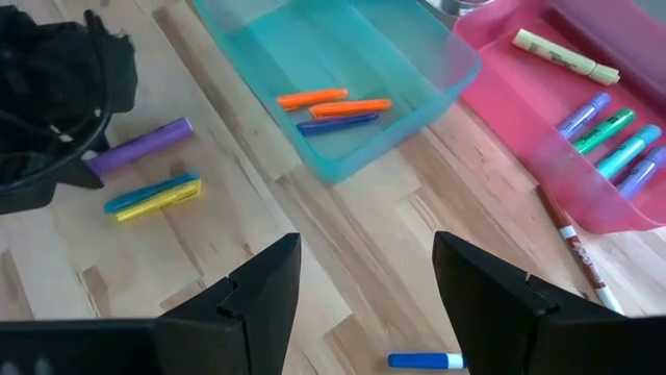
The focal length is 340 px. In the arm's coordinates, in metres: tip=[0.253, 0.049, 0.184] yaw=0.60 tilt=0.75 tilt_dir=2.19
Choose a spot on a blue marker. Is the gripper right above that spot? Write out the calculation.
Blue marker: at (421, 360)
Spot straight below the gripper: (355, 296)
Offset right in the image ≈ 0.052 m
Offset up in the image ≈ -0.049 m
Image right, in the arm's axes = (cos(yaw), sin(yaw)) = (cos(0.60), sin(0.60)) = (0.825, 0.565)
Image up, in the arm's axes = (-sin(yaw), cos(yaw)) = (-0.565, 0.825)
Move = offset right × image right + offset up × image up = 0.052 × (0.825, 0.565) + (-0.049) × (-0.565, 0.825) = (0.071, -0.011) m
New position = tip + move = (0.253, 0.049) + (0.071, -0.011) = (0.324, 0.038) m
Length of the move = √(0.071² + (-0.011)²) = 0.072 m
Lined up (within 0.02 m)? 0.072 ≥ 0.02, so no
